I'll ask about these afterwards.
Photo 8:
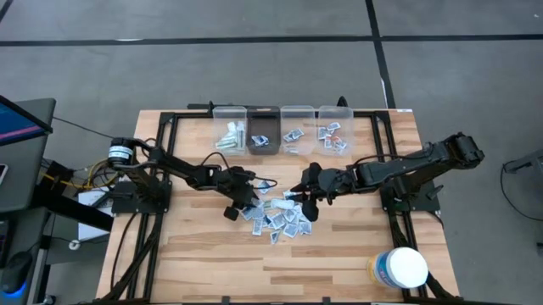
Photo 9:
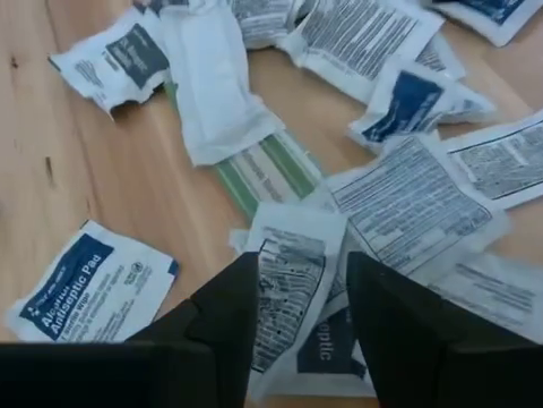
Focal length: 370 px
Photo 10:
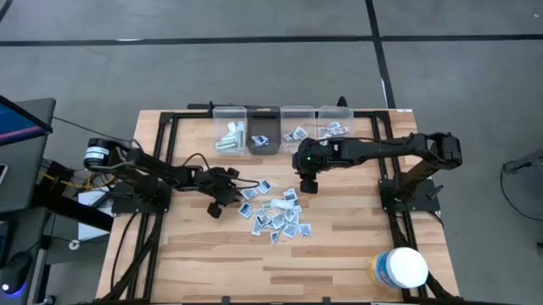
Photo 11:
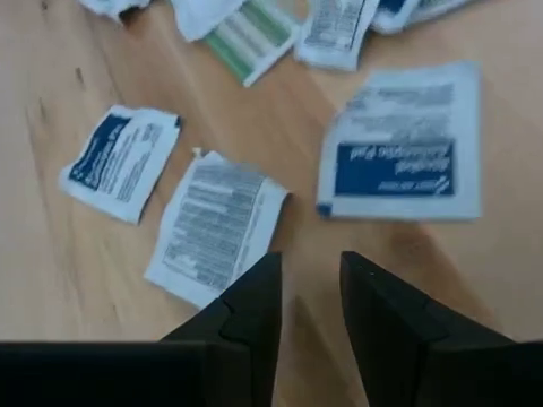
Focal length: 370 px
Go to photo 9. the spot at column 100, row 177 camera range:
0.152 m.
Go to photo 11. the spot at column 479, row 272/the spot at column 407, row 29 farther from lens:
The spot at column 407, row 29.
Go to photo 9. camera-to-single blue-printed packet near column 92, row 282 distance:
0.133 m.
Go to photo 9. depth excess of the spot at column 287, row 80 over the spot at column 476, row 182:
0.034 m.
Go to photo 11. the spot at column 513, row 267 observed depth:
0.097 m.
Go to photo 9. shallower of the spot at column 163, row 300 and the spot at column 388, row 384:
The spot at column 388, row 384.
